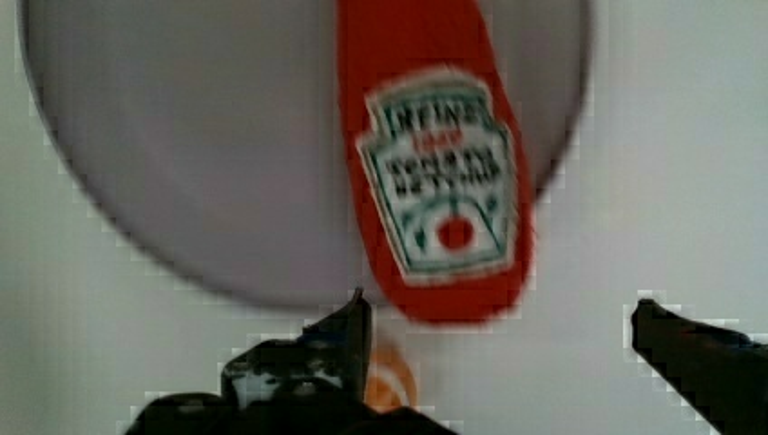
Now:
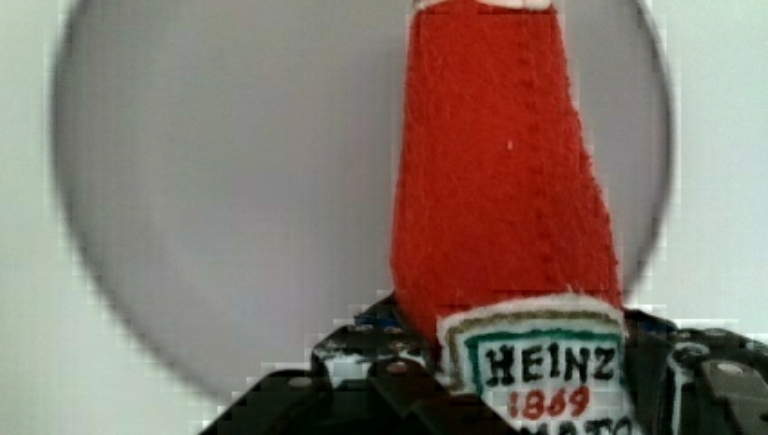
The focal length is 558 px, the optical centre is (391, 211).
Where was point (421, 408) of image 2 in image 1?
on the gripper
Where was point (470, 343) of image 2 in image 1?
moved
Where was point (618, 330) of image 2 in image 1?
moved
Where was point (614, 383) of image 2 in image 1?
moved
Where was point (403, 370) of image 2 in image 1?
on the gripper
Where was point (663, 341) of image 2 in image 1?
on the gripper
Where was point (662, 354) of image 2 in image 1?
on the gripper
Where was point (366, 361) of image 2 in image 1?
on the gripper
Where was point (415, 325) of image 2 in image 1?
on the gripper
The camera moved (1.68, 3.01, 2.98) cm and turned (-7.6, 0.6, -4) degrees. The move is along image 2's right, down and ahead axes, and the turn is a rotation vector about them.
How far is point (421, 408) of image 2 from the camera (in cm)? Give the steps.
Match in image 1: it moves with the camera, so can't triangulate
Depth by eye ~ 8.7 cm
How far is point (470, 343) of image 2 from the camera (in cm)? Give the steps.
Match in image 1: it moved, so can't triangulate
Depth by eye ~ 12.7 cm
